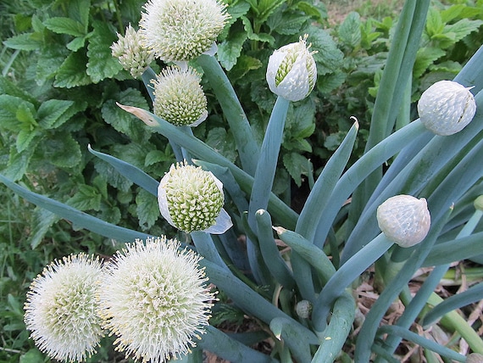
Prompt: What's nearer the camera in this picture, the bud emerging from sheath @ 192,200 or the serrated green leaf @ 102,53? Tell me briefly.
Response: It's the bud emerging from sheath.

Prompt: What's nearer the camera in this picture, the surface at 418,206 or the surface at 287,19? Tell me briefly.
Response: It's the surface at 418,206.

Prompt: What's nearer the camera in this picture, the surface at 189,270 or the surface at 7,260? Tell me briefly.
Response: It's the surface at 189,270.

